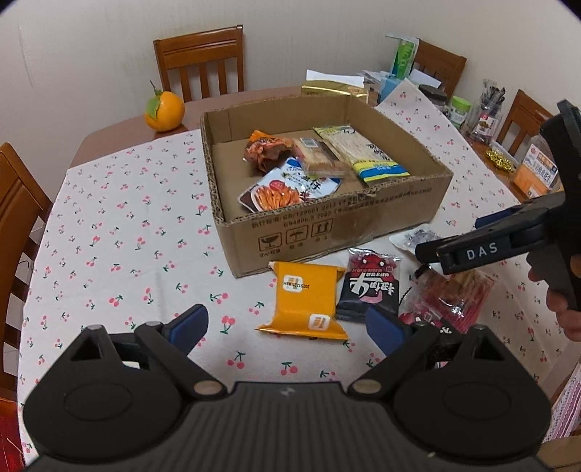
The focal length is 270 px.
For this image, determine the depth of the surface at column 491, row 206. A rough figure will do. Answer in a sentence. It's roughly 34 cm from the lens.
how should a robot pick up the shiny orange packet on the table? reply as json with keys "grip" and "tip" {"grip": "gentle pinch", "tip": "don't squeeze hard, so the packet doesn't burst or its contents get crushed"}
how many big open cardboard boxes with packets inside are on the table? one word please one
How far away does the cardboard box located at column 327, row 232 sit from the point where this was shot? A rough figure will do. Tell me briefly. Close to 25 cm.
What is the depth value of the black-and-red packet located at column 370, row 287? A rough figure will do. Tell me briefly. Looks like 23 cm.
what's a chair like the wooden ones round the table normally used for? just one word sitting
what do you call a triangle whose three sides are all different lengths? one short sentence it's called a scalene triangle.
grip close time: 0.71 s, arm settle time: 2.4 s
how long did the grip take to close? 0.71 s
